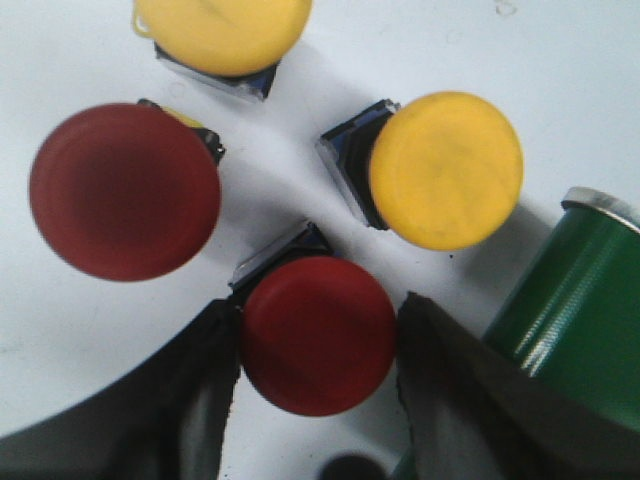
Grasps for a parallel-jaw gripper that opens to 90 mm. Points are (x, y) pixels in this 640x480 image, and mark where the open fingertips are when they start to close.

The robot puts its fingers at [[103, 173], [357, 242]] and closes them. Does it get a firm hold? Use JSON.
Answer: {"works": false, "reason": "finger_hits_object"}

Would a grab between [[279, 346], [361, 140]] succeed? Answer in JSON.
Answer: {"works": false, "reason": "finger_hits_object"}

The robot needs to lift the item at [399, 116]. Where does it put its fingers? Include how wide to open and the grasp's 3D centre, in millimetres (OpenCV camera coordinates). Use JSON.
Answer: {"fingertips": [[396, 267], [418, 64]], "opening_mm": 60, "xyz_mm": [26, -15, 147]}

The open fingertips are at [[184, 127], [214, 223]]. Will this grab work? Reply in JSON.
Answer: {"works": false, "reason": "too_narrow"}

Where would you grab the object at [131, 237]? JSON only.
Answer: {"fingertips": [[92, 74], [198, 286]]}

